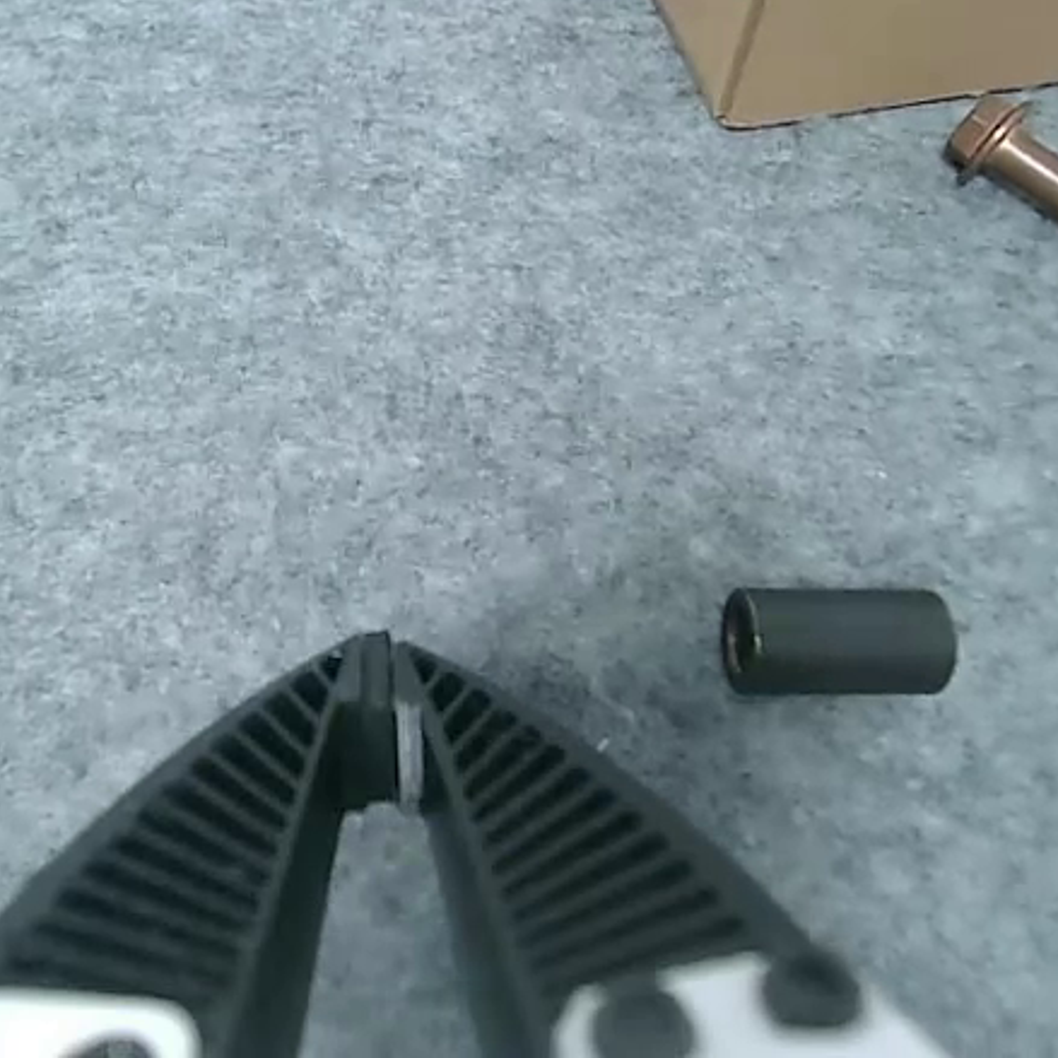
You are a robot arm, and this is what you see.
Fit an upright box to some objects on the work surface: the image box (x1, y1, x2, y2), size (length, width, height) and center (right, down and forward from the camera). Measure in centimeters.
1. black cylindrical tube: [721, 588, 957, 694], [3.6, 1.6, 1.7], [5.1, 2.1, 19.1] cm

